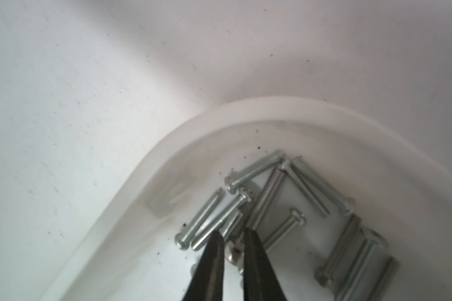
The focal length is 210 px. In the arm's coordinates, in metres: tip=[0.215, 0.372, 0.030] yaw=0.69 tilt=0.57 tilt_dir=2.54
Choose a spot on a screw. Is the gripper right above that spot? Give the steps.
Screw: at (184, 237)
Where the gripper would land: (234, 227)
Offset right in the image ~ -0.028 m
Offset up in the image ~ -0.008 m
Image right, in the arm's axes = (cos(yaw), sin(yaw)) = (cos(0.69), sin(0.69)) = (0.771, 0.637)
Image up, in the arm's axes = (-sin(yaw), cos(yaw)) = (-0.637, 0.771)
Move = offset right * image right + offset up * image up = -0.028 * (0.771, 0.637) + (-0.008) * (-0.637, 0.771) = (-0.016, -0.024) m
New position = tip + move = (0.215, 0.372) + (-0.016, -0.024) = (0.199, 0.348) m
Length of the move = sqrt((-0.016)**2 + (-0.024)**2) = 0.029 m
Lined up (within 0.02 m)? 0.029 >= 0.02, so no
